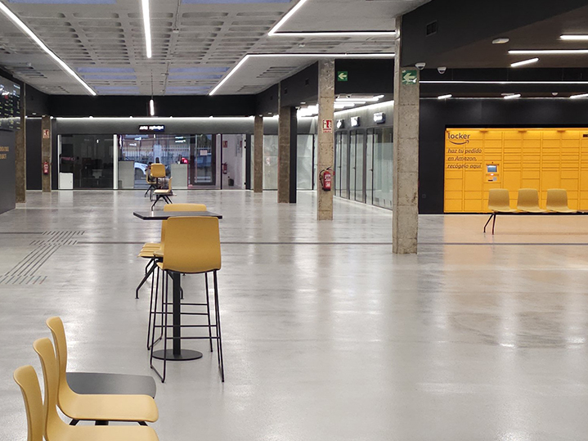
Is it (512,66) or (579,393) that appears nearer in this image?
(579,393)

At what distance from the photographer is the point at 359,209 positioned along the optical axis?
26.5m

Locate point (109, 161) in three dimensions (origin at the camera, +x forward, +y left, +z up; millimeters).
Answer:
(39461, 7453, 2394)

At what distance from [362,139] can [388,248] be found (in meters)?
14.0

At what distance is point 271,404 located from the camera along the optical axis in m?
5.96

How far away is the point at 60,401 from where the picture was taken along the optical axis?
4.01 metres

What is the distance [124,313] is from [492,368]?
3.52 m

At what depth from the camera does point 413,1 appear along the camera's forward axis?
1346cm

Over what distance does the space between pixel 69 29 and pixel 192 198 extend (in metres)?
15.3

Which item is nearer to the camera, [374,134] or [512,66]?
[512,66]

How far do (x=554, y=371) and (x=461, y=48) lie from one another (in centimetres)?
629

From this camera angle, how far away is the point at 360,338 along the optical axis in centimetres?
831

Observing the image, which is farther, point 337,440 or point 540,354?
point 540,354

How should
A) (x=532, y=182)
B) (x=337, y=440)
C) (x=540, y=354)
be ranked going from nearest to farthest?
(x=337, y=440) < (x=540, y=354) < (x=532, y=182)

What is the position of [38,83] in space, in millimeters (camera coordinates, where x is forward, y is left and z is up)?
(27725, 7310, 3960)

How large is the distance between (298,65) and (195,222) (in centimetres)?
1596

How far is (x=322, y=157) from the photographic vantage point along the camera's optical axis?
2157 cm

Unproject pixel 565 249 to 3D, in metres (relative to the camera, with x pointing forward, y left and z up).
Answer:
(17.11, -4.32, -0.49)

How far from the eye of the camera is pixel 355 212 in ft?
83.4

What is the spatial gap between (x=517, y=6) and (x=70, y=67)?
1440 cm

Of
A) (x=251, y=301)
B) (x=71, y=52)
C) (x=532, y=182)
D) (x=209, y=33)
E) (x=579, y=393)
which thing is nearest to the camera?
(x=579, y=393)

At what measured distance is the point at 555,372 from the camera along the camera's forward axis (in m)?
7.26

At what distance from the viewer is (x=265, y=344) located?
7872mm
